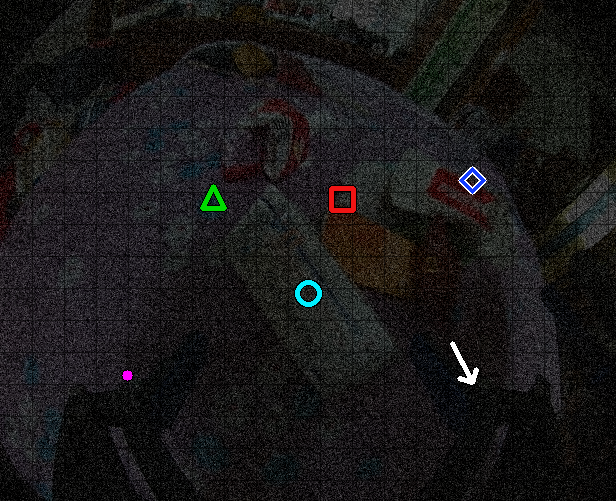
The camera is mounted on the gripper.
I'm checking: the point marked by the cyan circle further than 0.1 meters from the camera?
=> Yes.
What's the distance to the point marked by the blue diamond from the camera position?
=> About 0.415 meters.
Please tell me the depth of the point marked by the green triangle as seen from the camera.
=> About 0.170 meters.
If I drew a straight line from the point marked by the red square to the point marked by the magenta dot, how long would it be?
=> About 0.198 meters.
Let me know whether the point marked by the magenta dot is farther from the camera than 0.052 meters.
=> Yes.
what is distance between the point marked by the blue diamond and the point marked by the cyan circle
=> About 0.513 meters.
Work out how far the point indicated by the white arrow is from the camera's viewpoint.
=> About 0.061 meters.
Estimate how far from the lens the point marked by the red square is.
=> About 0.186 meters.
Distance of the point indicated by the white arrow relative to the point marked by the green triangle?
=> About 0.196 meters.
